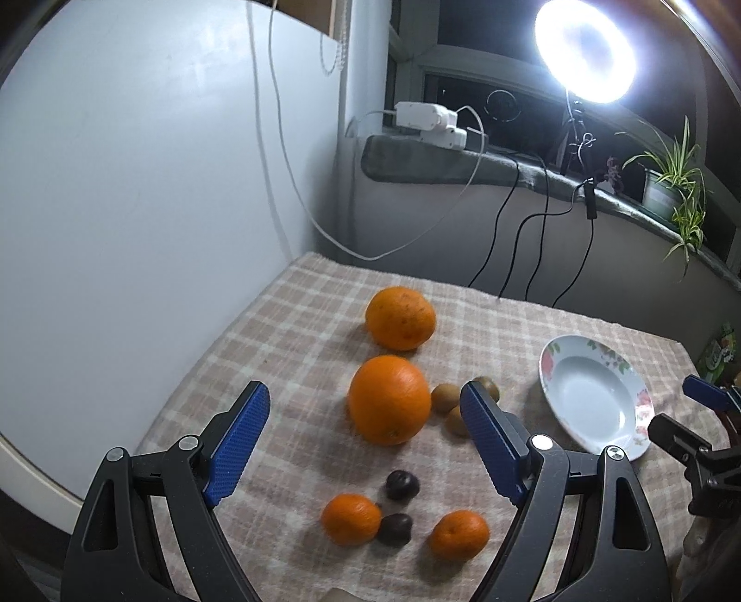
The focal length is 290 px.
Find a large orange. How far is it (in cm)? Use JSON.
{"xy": [389, 402], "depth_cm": 18.8}
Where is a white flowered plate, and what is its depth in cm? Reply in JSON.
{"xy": [598, 398], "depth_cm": 23.6}
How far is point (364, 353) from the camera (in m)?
0.30
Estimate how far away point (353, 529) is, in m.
0.13
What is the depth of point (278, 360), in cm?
27.9
